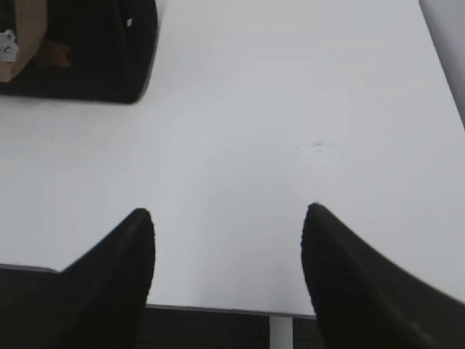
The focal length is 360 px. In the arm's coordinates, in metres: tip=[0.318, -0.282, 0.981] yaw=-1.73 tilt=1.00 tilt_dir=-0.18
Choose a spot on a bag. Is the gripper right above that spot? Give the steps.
Bag: pixel (95, 51)
Spot straight below the gripper: (217, 332)
Offset right in the image ≈ -0.136 m
Offset up in the image ≈ 0.275 m
Image right, in the arm's axes = (cos(yaw), sin(yaw)) = (cos(-1.73), sin(-1.73)) = (-0.159, -0.987)
Image up, in the arm's axes = (-sin(yaw), cos(yaw)) = (0.987, -0.159)
Move = offset right · image right + offset up · image up = -0.136 · (-0.159, -0.987) + 0.275 · (0.987, -0.159) = (0.293, 0.091) m
Goal = tip + move = (0.318, -0.282) + (0.293, 0.091) = (0.611, -0.191) m
Distance to move = √(0.293² + 0.091²) = 0.307 m
Lined up (within 0.02 m)? 0.307 ≥ 0.02, so no
